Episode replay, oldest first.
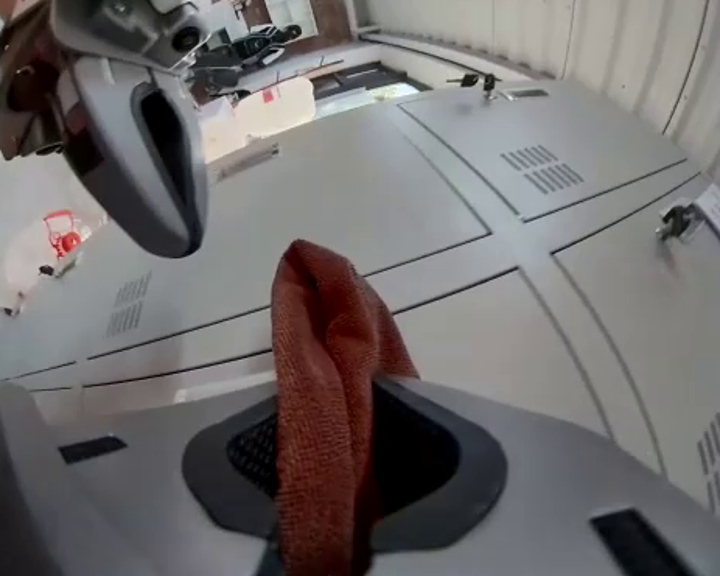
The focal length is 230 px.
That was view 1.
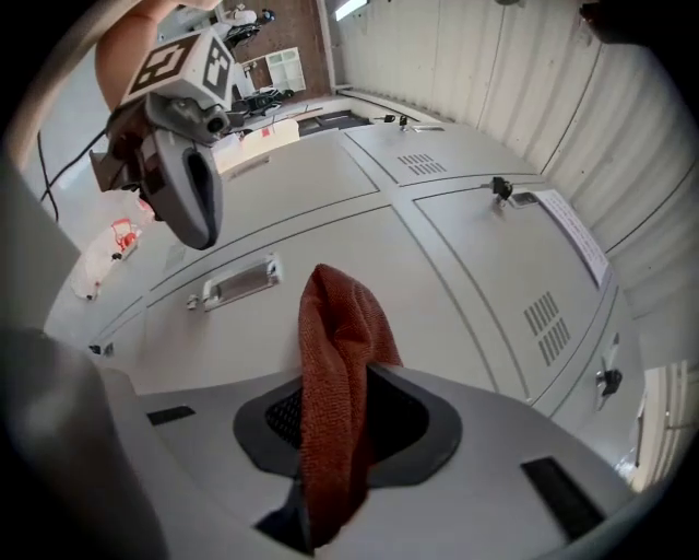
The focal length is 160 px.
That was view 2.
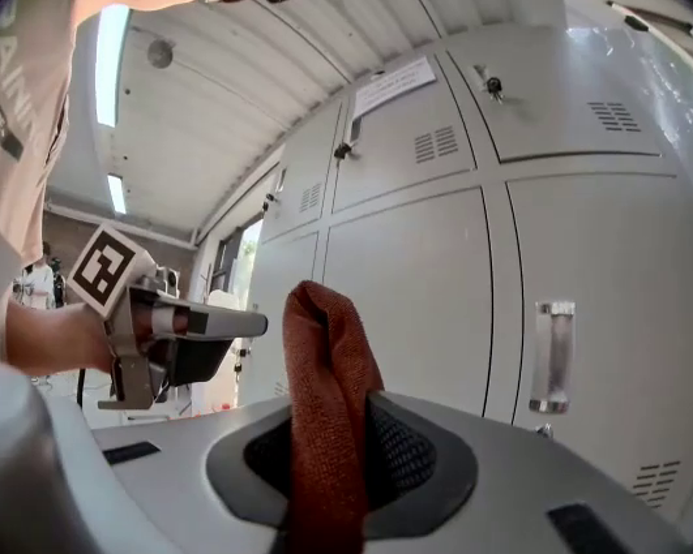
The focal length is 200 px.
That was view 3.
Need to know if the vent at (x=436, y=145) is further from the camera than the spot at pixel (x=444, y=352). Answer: Yes
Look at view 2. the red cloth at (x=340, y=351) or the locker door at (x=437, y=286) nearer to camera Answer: The red cloth
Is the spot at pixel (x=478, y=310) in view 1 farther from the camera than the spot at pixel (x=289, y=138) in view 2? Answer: No
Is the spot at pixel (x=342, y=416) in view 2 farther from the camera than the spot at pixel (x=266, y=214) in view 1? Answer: No
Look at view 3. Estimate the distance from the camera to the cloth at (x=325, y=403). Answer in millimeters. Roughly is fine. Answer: 75 mm
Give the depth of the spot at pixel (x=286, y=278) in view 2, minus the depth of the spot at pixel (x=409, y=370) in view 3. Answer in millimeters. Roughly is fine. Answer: -58 mm
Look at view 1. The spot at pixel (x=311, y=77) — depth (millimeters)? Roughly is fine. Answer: 2671 mm
